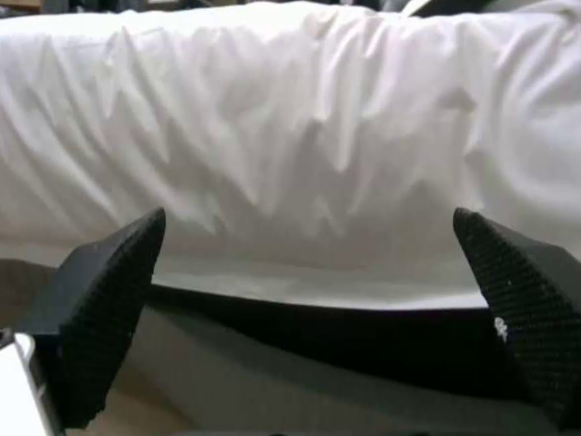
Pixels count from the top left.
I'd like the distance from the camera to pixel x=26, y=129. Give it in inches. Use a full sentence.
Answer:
The distance from the camera to pixel x=26, y=129 comes out to 17.0in.
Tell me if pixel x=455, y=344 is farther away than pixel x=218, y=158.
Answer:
Yep
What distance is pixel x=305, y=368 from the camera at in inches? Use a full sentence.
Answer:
As far as I can tell, pixel x=305, y=368 is 21.2in from the camera.
